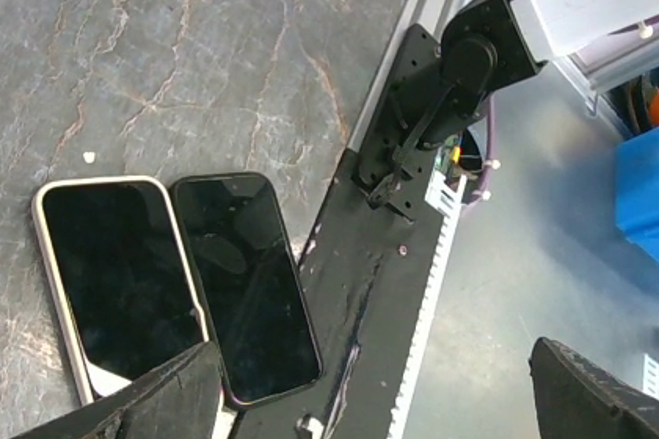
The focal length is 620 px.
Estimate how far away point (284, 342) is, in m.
0.40
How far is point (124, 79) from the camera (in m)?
0.38
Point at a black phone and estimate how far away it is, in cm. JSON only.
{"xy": [231, 221], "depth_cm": 39.8}
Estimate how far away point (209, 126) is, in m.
0.42
